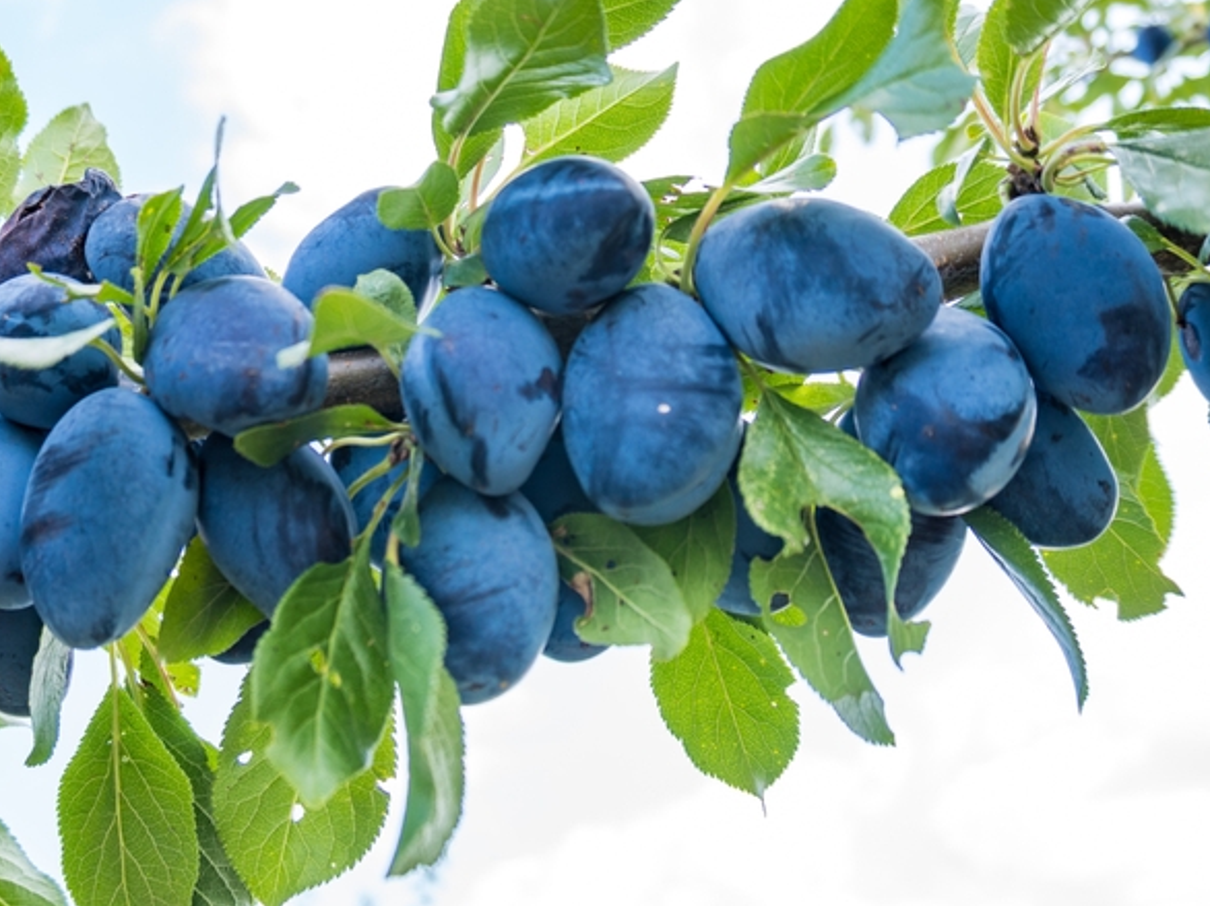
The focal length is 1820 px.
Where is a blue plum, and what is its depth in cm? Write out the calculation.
Pixel: (106, 514)
Opposite edges: (75, 646), (137, 391)
Size in the image = sqrt((137 - 75)**2 + (646 - 391)**2) = 262 px
Physical size ~ 4.2 cm
Distance = focal length * physical size / size in the image = 1820 * 4.2 / 262 = 29.2 cm
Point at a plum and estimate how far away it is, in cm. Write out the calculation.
Pixel: (814, 285)
Opposite edges: (696, 267), (942, 304)
Size in the image = sqrt((942 - 696)**2 + (304 - 267)**2) = 249 px
Physical size ~ 4.0 cm
Distance = focal length * physical size / size in the image = 1820 * 4.0 / 249 = 29.2 cm
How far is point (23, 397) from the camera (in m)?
0.31
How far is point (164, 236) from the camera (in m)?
0.31
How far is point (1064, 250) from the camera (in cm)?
31.2
